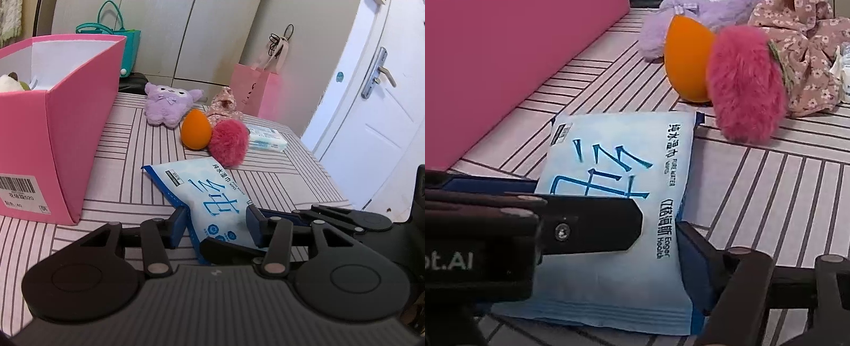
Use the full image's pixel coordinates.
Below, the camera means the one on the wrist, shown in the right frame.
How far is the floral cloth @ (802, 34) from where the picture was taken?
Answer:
23.5 cm.
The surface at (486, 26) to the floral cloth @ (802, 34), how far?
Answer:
19.7 cm.
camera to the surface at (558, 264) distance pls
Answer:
14.5 cm.
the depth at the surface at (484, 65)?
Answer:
25.0 cm.
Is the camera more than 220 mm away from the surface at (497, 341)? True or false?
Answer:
False.
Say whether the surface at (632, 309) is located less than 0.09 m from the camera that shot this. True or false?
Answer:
False.
